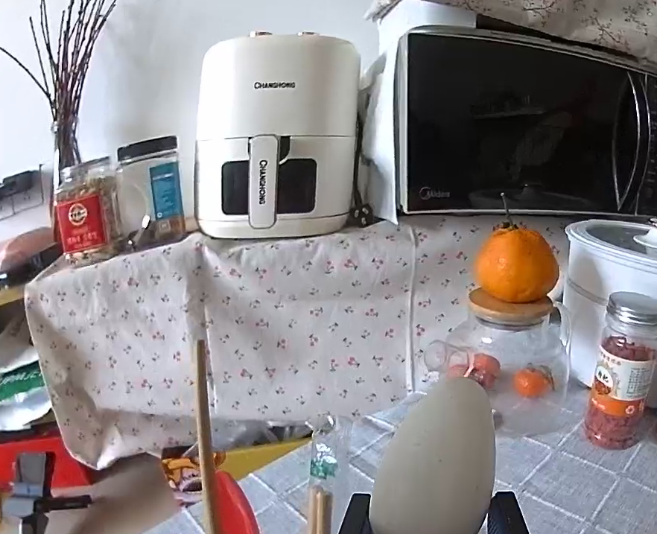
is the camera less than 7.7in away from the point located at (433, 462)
yes
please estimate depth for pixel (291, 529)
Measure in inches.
12.4
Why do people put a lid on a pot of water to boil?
A lid keeps heat in, so the water boils faster.
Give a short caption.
Kitchen corner with appliances and fruit
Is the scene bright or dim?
Bright
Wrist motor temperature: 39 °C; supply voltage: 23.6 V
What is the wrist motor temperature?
The wrist motor temperature is 39 °C.
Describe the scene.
A white air fryer and a dark-fronted microwave sit on a surface draped with a floral cloth. In front is a grey checked tablecloth with a glass pitcher, an orange fruit resting on its wooden lid, and a jar with a metal lid. A pale, egg-shaped object is at the gripper in the foreground.
